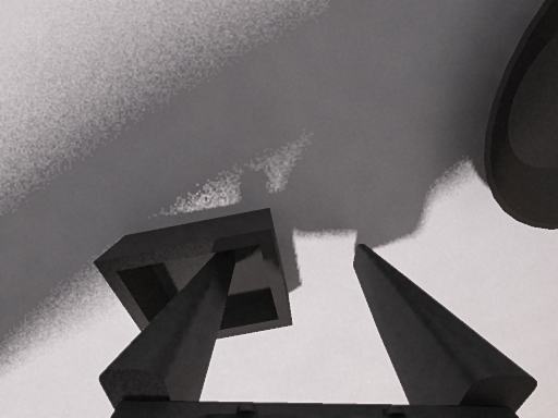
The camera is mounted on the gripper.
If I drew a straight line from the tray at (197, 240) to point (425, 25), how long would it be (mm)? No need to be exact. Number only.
149

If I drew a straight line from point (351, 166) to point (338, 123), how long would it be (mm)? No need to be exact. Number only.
25

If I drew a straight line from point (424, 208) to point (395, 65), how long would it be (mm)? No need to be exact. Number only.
86

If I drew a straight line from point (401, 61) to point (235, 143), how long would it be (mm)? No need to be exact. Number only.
91

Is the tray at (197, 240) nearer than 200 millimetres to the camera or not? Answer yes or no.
yes

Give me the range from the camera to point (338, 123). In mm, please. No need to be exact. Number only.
110

